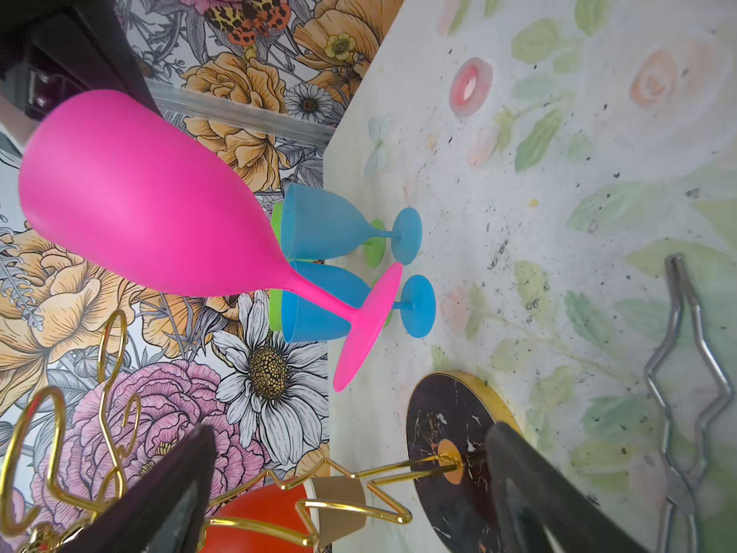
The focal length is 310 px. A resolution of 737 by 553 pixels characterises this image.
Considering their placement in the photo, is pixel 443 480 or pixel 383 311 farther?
pixel 443 480

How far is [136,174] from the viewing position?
0.129 m

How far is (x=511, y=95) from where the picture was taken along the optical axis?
0.950ft

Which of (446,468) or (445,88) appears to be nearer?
(446,468)

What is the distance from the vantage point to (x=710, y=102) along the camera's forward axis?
176 millimetres

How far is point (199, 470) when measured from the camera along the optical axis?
83 millimetres

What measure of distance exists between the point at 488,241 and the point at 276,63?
1.967ft

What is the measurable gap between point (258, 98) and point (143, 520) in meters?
0.825

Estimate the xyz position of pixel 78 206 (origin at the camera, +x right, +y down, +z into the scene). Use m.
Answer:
(-0.126, -0.028, 0.128)

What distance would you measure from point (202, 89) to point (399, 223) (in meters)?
0.585

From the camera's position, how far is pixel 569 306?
237 millimetres

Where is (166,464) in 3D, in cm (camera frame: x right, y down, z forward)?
(-4.9, 4.2, 7.4)

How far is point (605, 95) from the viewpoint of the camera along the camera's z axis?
22.1 centimetres

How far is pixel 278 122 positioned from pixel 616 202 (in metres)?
0.762

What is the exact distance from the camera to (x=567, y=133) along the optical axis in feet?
0.798

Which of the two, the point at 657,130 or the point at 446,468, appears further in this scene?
the point at 446,468

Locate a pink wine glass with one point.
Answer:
(150, 201)

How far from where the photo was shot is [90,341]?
540mm
